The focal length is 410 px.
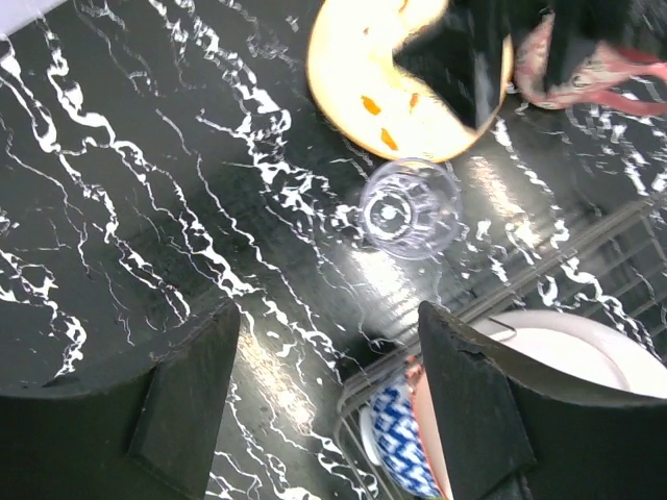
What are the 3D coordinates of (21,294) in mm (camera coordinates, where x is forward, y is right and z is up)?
(385, -300, -39)

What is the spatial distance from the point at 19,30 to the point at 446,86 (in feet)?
1.329

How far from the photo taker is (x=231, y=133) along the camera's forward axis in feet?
1.317

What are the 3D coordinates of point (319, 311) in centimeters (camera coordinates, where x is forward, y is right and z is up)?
(41.6, -1.6, -5.9)

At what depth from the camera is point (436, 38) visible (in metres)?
0.206

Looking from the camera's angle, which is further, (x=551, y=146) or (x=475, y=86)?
(x=551, y=146)

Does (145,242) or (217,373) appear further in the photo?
(145,242)

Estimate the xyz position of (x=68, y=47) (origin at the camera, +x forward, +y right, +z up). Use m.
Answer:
(0.382, -0.254, 0.197)

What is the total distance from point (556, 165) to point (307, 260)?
0.289 metres

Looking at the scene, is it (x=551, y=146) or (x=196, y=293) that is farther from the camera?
(x=551, y=146)

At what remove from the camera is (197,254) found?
1.317 ft

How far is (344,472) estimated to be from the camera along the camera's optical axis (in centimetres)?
42.5

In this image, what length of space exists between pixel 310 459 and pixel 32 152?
408mm

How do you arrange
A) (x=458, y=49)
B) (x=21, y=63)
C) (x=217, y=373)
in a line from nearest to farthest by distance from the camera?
(x=217, y=373) < (x=458, y=49) < (x=21, y=63)

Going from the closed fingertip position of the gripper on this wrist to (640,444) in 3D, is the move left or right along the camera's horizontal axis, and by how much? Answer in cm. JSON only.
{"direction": "right", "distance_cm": 3.7}

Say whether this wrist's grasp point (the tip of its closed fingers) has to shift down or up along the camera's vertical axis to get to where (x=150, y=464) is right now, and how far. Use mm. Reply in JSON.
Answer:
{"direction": "down", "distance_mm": 21}

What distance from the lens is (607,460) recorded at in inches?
2.02

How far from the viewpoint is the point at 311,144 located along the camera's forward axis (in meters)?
0.410

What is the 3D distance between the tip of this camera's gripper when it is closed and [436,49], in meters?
0.154

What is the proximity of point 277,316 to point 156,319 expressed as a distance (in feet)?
0.389

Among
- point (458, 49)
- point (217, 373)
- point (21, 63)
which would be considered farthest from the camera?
point (21, 63)

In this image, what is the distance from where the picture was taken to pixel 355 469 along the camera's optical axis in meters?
0.426

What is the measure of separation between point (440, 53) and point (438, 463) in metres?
0.273

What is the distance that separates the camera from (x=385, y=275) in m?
0.423

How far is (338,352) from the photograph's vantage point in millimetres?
420

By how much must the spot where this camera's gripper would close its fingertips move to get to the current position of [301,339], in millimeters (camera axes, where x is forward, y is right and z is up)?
(266, -32, -68)

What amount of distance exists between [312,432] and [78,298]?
268mm
